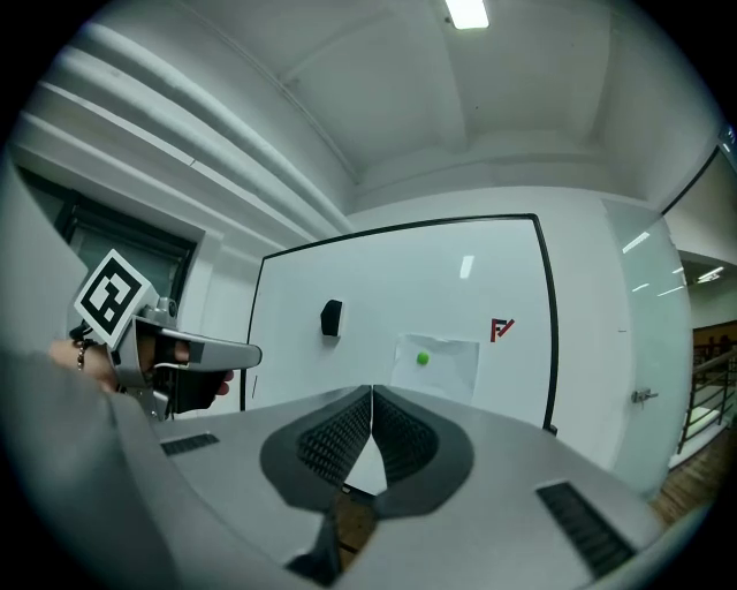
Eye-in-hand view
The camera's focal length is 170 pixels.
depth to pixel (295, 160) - 1.20 m
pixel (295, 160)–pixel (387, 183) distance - 0.97 m
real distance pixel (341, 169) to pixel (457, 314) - 2.05 m
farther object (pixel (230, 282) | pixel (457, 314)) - pixel (230, 282)
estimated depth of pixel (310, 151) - 1.32 m
